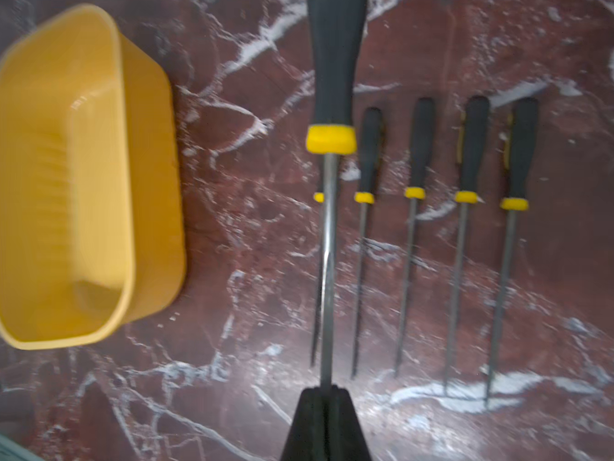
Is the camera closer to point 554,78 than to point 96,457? Yes
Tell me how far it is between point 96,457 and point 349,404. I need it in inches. 13.7
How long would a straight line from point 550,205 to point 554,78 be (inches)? 2.9
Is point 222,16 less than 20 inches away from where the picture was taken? Yes
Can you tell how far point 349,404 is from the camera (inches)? 3.3
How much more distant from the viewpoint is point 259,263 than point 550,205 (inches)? 2.8
